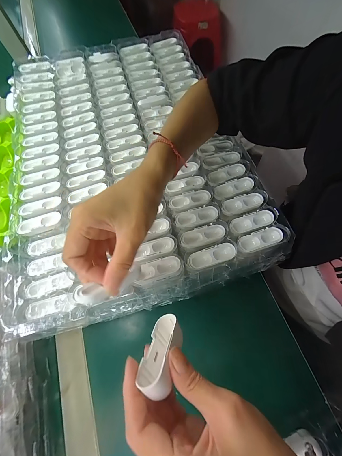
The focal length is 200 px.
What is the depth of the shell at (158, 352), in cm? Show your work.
Opposite edges: (170, 313), (150, 399)
Actual span: about 7.9 cm
Span in the image = sqrt((170 - 150)^2 + (399 - 313)^2) = 88 px
Depth = focal length * actual span / span in the image = 200 * 7.9 / 88 = 18.0 cm
